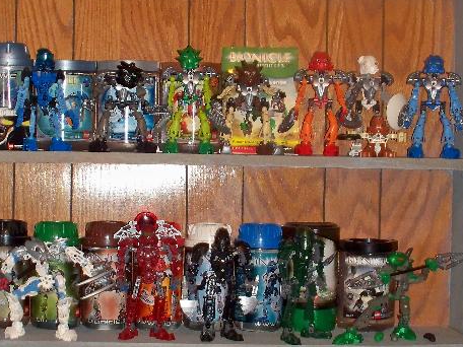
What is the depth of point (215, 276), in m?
1.776
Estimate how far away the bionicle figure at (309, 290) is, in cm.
184.0
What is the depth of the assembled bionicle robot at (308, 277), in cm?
184.0
